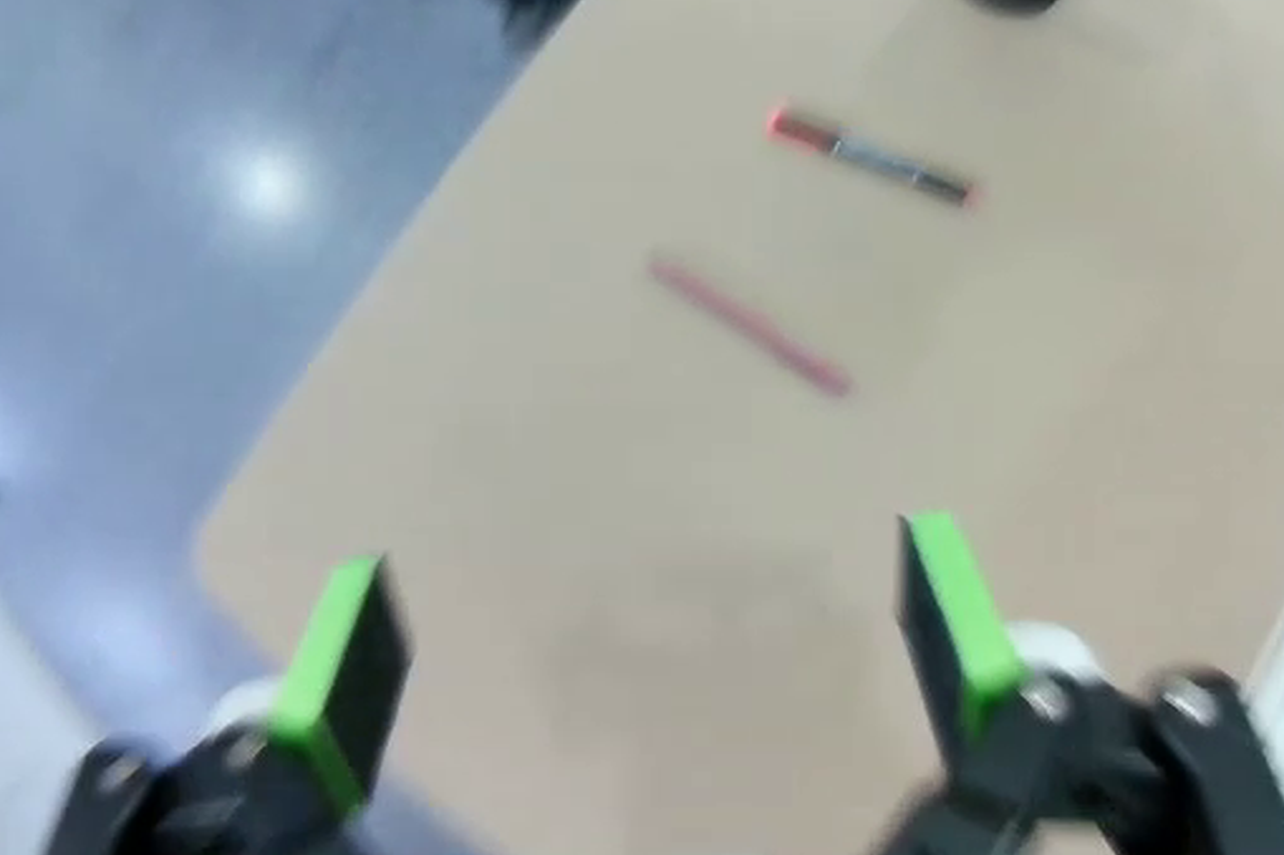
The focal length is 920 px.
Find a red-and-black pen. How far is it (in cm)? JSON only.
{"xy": [785, 124], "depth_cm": 56.7}
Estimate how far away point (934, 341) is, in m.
0.510
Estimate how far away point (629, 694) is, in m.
0.486
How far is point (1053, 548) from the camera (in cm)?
46.0
